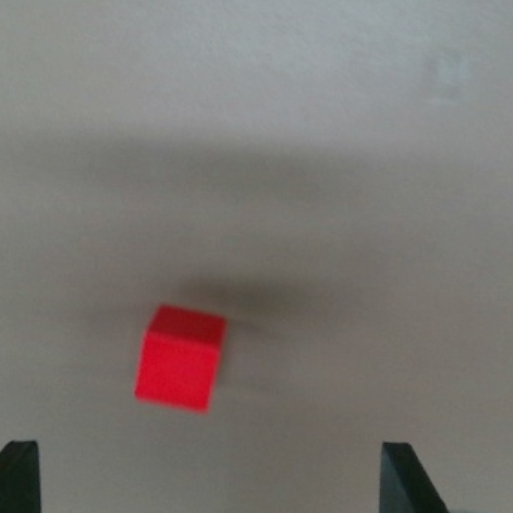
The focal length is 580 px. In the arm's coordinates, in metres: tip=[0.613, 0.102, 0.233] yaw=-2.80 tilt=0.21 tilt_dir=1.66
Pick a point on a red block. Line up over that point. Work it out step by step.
Red block: pixel (181, 338)
Where the gripper would land: (251, 225)
Offset right in the image ~ -0.044 m
Offset up in the image ~ -0.063 m
Image right, in the arm's axes = (cos(yaw), sin(yaw)) = (cos(-2.80), sin(-2.80)) = (-0.942, -0.335)
Image up, in the arm's axes = (-sin(yaw), cos(yaw)) = (0.335, -0.942)
Move = offset right * image right + offset up * image up = -0.044 * (-0.942, -0.335) + (-0.063) * (0.335, -0.942) = (0.020, 0.074) m
New position = tip + move = (0.613, 0.102) + (0.020, 0.074) = (0.633, 0.176) m
Distance to move = sqrt(0.020**2 + 0.074**2) = 0.077 m
Lined up to begin with (within 0.02 m)? 0.077 >= 0.02, so no
